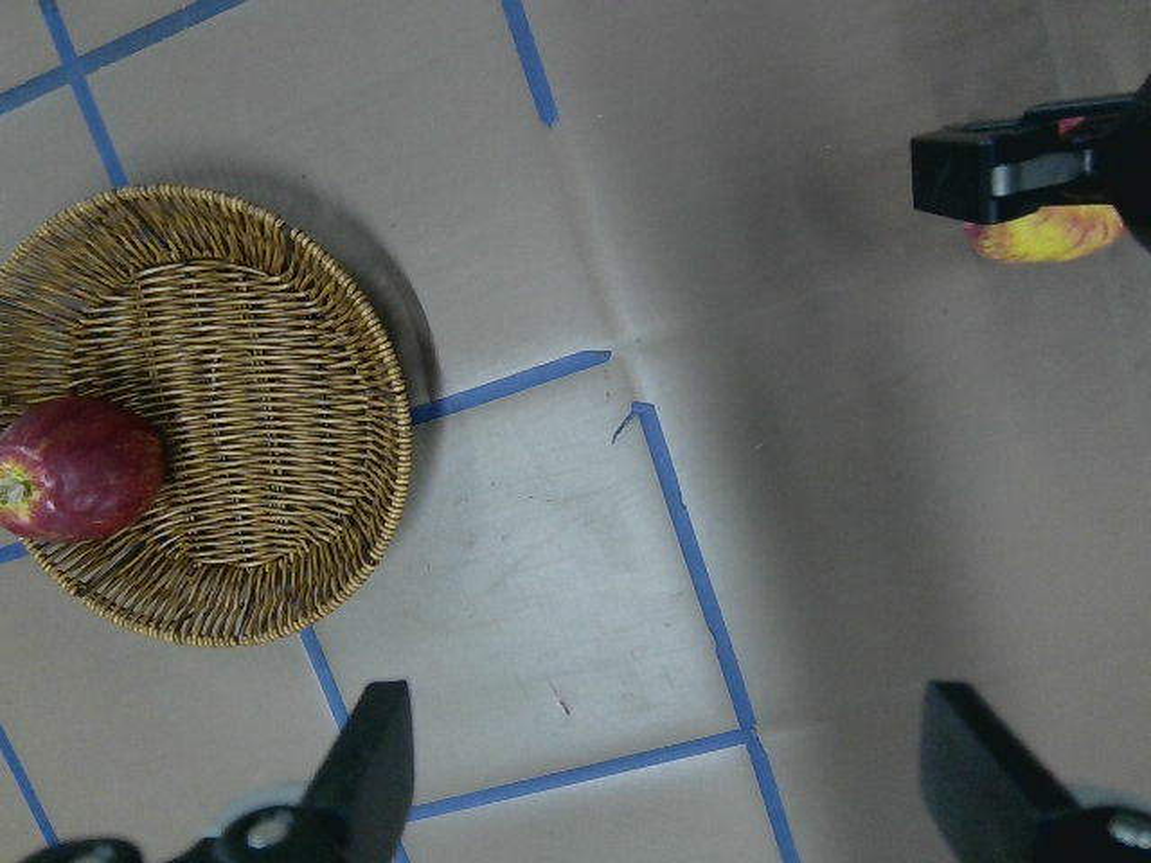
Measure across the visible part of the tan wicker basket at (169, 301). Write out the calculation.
True span ≈ 24.9 cm
Edge pixels: (205, 191), (205, 644)
Span in the image = 644 − 191 = 453 px
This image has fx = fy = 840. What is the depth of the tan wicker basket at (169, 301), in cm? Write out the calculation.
Depth = focal length × true span / span in the image = 840 × 24.9 / 453 = 46.2 cm
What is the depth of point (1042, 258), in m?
0.40
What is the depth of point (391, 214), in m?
0.45
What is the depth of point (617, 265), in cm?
44.1
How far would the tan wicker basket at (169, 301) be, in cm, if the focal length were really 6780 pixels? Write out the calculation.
Depth = focal length × true span / span in the image = 6780 × 24.9 / 453 = 372.7 cm
